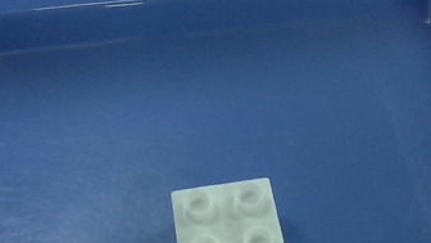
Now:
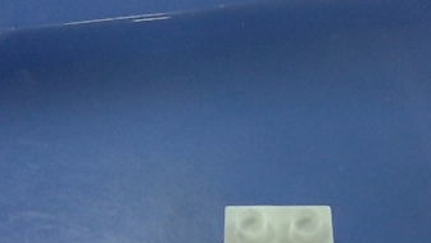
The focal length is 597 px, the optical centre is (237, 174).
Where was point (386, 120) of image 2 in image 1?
[335, 101]
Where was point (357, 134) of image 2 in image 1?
[307, 114]
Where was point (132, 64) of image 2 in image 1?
[96, 49]
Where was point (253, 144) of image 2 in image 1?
[209, 123]
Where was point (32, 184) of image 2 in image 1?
out of view
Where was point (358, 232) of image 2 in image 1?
[305, 203]
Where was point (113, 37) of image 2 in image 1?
[78, 23]
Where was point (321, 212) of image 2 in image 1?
[267, 183]
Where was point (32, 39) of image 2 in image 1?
out of view
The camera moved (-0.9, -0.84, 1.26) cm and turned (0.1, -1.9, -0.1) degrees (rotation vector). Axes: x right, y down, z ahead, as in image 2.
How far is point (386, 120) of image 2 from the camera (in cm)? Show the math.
In image 1: (335, 101)
Lens distortion: small
With the camera's turn undone = (335, 101) rotated by (-0.1, 1.9, 0.1) degrees = (356, 102)
Disparity in x = 356 - 386 = -30 px
Pixels from centre = 356 - 237 = 119 px
Depth = (focal length * move right - pixels from centre * move ahead) / disparity = (597 * (-0.9) - 119 * 1.26) / (-30) = (-537.3 - 149.94) / (-30) = -687.24 / (-30) = 22.9 cm
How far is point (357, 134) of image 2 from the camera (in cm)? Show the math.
In image 1: (307, 114)
Lens distortion: small
With the camera's turn undone = (307, 114) rotated by (-0.1, 1.9, 0.1) degrees = (327, 115)
Disparity in x = 327 - 357 = -30 px
Pixels from centre = 327 - 237 = 90 px
Depth = (focal length * move right - pixels from centre * move ahead) / disparity = (597 * (-0.9) - 90 * 1.26) / (-30) = (-537.3 - 113.4) / (-30) = -650.7 / (-30) = 21.7 cm
